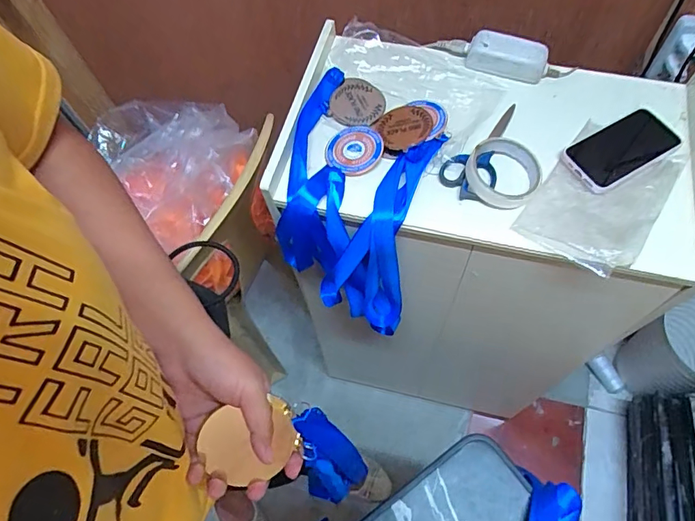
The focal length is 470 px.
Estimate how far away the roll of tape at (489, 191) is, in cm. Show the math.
Opposite edges: (465, 173), (541, 173)
Actual size ≈ 9.1 cm
Size in the image = 541 − 465 = 76 px
Distance from the camera = focal length × actual size ÷ size in the image = 470 × 9.1 ÷ 76 = 56.3 cm
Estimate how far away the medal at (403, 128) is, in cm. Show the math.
Opposite edges: (383, 143), (434, 115)
Actual size ≈ 7.5 cm
Size in the image = √((434 − 383)² + (143 − 115)²) = 58 px
Distance from the camera = focal length × actual size ÷ size in the image = 470 × 7.5 ÷ 58 = 60.8 cm
